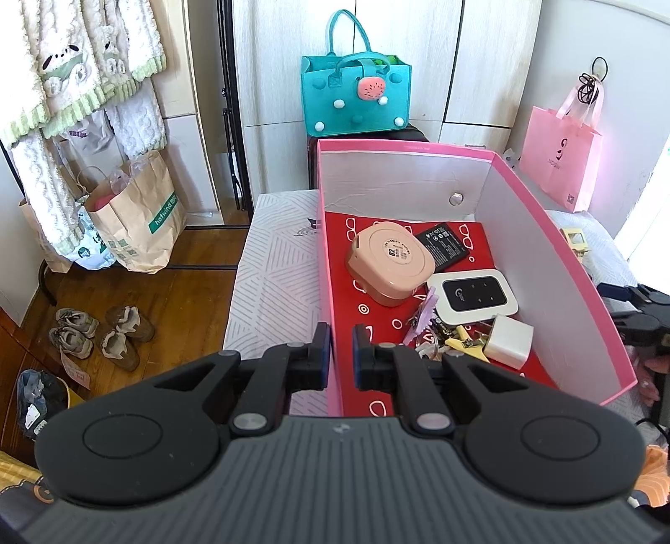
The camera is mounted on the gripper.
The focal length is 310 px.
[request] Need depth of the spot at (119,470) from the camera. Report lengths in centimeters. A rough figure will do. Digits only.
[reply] 4
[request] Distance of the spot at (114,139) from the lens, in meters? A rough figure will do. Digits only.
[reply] 0.90
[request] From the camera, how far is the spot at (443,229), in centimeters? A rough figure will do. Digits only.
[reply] 34
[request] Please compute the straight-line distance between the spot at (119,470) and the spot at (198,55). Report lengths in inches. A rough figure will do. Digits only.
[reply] 46
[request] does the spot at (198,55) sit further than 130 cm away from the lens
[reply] Nope.
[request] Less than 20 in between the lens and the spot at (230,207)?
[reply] Nope.
